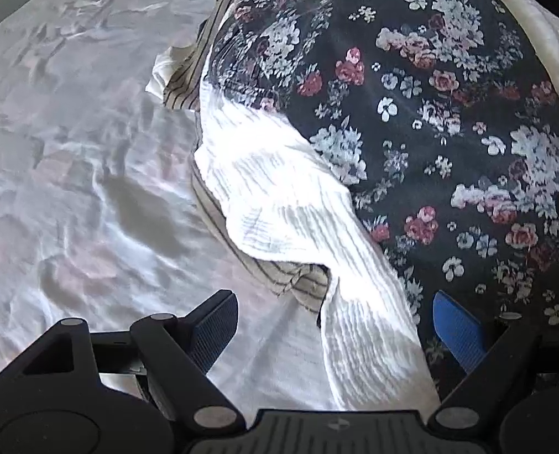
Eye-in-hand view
(1) camera to point (349, 218) distance pls
Solution: 13.4 in
(2) I need to know which is nearer the camera, point (140, 64) or point (92, 288).
Solution: point (92, 288)
(3) What's the distance from my viewpoint to point (98, 385)?
Solution: 2.8 in
(4) Determine whether point (554, 340) or point (127, 307) is closer to the camera.
Solution: point (554, 340)
(5) Work out how far point (229, 217) is from the camera's viewpoint.
Solution: 14.5 in
(6) How much distance lies between point (98, 385) and point (349, 218), point to point?
Solution: 11.3 in
(7) I'm wondering how far point (140, 64) is from point (127, 307).
Solution: 14.5 in
